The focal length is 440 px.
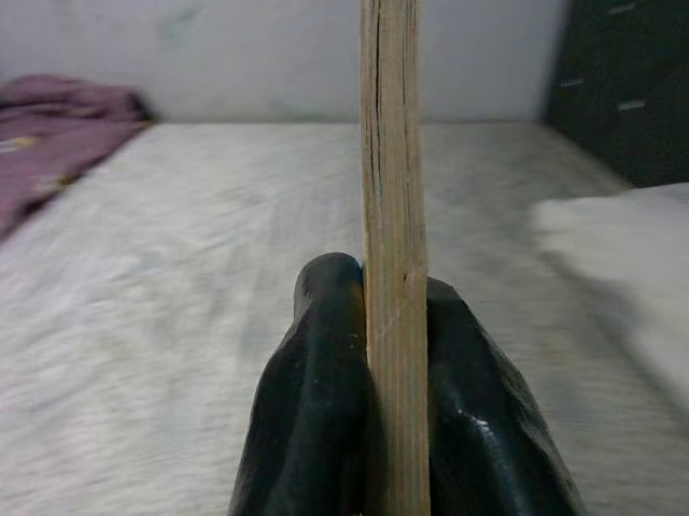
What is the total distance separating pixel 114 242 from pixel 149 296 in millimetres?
198

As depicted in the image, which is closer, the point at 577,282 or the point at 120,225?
the point at 577,282

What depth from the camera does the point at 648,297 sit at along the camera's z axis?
0.522m

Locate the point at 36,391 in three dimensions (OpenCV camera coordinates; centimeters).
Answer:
(-36.9, 16.1, 52.0)

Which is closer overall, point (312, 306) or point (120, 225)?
point (312, 306)

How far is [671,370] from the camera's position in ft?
1.542

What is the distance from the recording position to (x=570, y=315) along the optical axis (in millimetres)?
638

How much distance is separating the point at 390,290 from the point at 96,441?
20.40 inches

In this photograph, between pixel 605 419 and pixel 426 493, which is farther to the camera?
pixel 605 419

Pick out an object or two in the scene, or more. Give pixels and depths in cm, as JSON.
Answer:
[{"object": "book", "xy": [392, 192], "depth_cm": 6.9}]

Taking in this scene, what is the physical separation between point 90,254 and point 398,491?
33.08 inches

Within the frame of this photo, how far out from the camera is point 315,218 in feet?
2.829

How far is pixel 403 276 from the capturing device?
6.7 cm

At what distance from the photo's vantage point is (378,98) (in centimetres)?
7.3

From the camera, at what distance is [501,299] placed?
2.185 feet

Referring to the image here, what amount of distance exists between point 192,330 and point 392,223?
0.588 m

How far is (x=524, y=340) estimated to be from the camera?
59.3cm

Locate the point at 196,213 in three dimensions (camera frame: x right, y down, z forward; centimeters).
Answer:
(-30.2, -8.7, 88.3)
